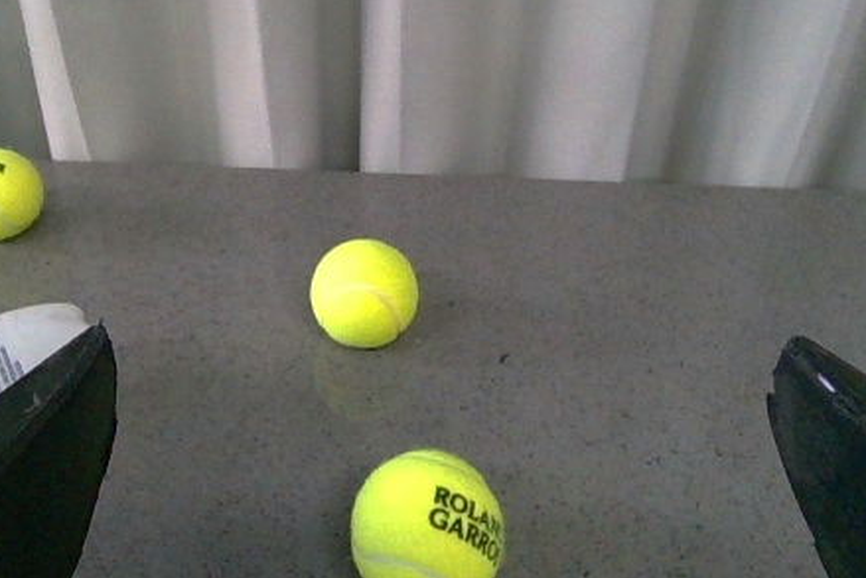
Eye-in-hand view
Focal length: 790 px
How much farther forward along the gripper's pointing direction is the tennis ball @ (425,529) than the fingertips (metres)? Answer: 0.133 metres.
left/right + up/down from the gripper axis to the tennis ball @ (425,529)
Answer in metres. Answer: 0.016 metres to the right, 0.221 metres down.
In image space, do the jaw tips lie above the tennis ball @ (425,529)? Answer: Yes.
